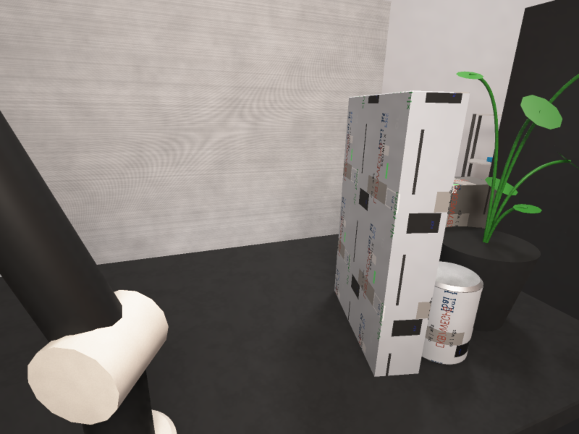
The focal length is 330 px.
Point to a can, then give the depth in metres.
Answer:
(451, 314), 0.381 metres

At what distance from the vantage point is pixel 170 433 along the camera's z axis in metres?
0.277

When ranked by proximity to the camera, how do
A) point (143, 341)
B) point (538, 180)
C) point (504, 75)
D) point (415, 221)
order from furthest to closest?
point (504, 75) → point (538, 180) → point (415, 221) → point (143, 341)

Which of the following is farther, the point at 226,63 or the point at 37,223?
the point at 226,63

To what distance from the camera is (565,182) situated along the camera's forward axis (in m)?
0.794

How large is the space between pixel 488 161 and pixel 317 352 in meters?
2.192

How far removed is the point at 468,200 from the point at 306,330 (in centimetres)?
33.6

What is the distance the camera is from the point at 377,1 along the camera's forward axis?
2.702 feet

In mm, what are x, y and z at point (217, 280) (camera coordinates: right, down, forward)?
(-131, 115, 594)

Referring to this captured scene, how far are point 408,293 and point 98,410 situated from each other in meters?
0.293

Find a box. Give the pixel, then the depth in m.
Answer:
(395, 218), 0.324 m

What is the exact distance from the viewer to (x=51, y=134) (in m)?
0.663

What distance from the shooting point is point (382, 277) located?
0.358 m

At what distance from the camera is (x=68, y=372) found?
0.200m

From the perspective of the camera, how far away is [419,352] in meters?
0.382

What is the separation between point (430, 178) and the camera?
1.033ft

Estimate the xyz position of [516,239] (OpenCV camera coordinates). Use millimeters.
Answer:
(341, 33, 492)

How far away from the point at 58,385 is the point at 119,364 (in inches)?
1.56

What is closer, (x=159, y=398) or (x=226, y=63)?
(x=159, y=398)
